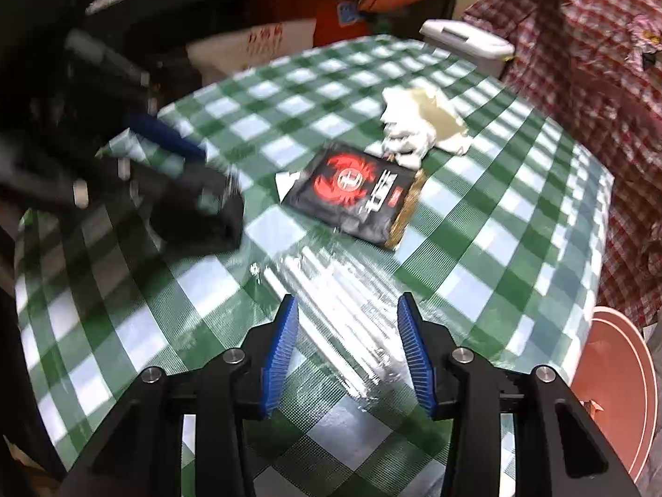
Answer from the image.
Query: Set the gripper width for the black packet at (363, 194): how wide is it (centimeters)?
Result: 8.7 cm.
